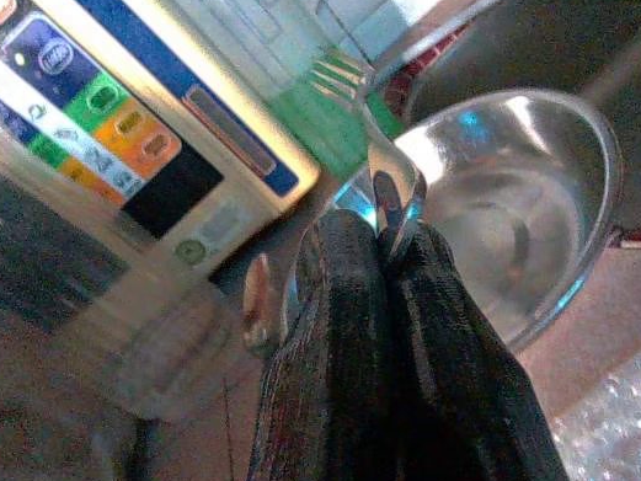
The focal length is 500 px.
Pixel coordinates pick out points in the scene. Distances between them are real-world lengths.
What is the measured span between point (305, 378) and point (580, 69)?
481mm

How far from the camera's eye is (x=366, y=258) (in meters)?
0.081

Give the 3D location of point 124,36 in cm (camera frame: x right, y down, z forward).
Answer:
(-10.9, -11.4, 27.6)

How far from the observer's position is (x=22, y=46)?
268 millimetres

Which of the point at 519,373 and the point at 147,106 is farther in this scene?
the point at 147,106

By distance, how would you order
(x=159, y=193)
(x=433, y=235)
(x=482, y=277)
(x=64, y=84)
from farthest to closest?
(x=159, y=193), (x=64, y=84), (x=482, y=277), (x=433, y=235)

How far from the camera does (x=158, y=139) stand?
0.997 ft

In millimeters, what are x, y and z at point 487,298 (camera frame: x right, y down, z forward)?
(69, 24, 202)

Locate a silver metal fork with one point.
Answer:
[369,137]

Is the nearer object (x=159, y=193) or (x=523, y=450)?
(x=523, y=450)

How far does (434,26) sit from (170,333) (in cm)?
35.1

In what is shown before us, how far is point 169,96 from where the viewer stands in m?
0.295

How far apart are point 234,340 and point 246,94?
152mm

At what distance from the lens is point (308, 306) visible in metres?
0.074

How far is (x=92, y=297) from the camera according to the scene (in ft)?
0.979

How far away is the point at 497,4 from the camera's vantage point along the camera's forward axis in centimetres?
40.7

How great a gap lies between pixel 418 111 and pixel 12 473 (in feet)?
1.131

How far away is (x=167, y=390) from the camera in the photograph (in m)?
0.302
